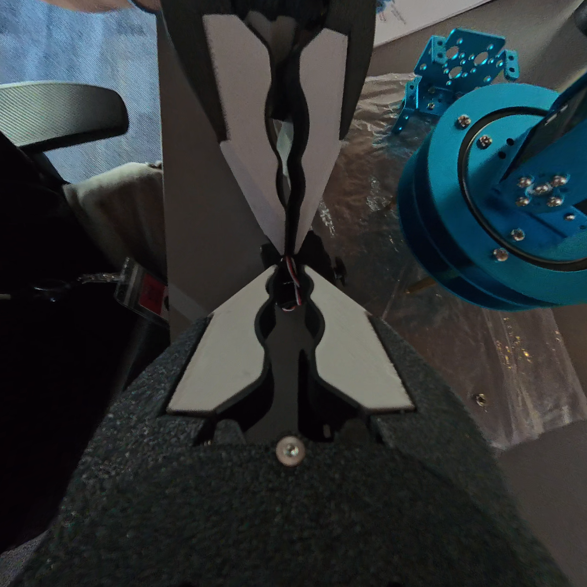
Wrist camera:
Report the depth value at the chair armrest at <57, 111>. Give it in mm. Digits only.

318

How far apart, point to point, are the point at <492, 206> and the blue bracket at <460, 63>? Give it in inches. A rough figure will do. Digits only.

5

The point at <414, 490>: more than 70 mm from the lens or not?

no

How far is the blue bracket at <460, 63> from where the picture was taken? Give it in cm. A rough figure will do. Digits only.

17

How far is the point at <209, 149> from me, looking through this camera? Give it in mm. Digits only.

194

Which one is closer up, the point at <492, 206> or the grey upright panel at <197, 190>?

point at <492, 206>

